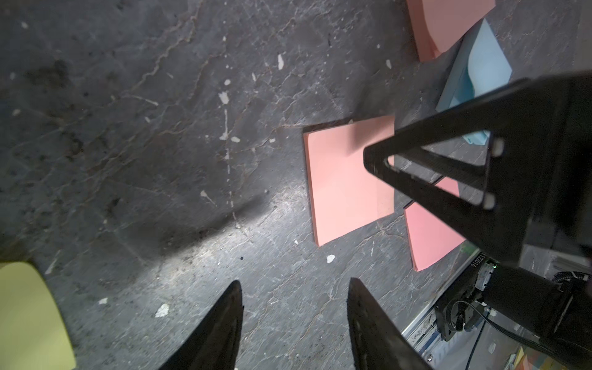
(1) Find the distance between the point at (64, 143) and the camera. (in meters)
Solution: approx. 0.081 meters
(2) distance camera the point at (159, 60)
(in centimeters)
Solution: approx. 8.9 centimeters
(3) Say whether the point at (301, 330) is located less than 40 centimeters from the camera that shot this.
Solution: yes
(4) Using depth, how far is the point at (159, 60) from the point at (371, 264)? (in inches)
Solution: approx. 7.8 inches
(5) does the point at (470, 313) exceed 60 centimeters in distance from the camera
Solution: no
